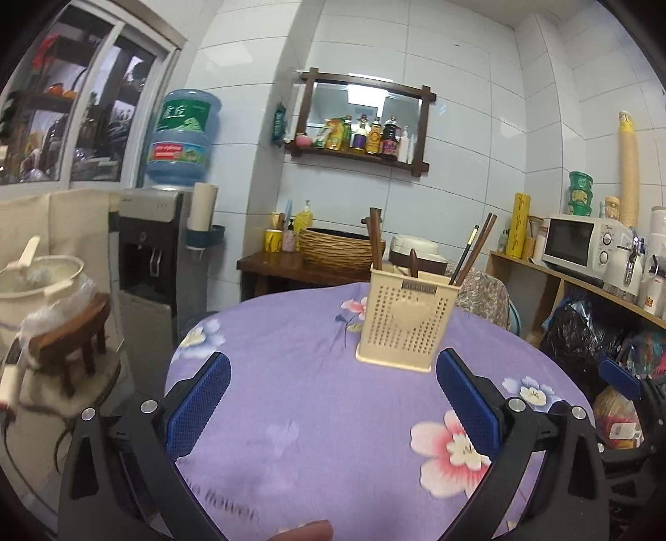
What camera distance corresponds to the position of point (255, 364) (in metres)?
0.345

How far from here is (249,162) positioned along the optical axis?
92.1cm

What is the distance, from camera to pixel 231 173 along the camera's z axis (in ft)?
3.063

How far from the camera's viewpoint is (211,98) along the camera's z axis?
0.708 meters

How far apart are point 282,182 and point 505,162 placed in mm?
1355

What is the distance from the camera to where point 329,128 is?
1158 mm

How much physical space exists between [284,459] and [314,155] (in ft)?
4.469

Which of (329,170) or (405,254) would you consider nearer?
(405,254)

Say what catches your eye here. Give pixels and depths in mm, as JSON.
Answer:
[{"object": "cream perforated plastic utensil holder", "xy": [406, 322], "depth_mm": 375}]

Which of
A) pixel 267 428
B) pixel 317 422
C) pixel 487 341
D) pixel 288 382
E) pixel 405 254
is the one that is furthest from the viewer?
pixel 405 254

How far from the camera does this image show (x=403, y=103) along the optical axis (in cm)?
116.8

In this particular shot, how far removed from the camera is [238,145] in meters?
0.902

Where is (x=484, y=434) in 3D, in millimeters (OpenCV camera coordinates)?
(50, 52, 62)

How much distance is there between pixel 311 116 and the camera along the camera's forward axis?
4.023 ft

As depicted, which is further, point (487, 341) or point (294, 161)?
point (294, 161)

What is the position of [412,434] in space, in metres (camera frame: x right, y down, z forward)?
(0.094, 0.184, 0.253)

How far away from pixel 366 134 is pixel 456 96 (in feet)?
2.201

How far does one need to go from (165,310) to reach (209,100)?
805 mm
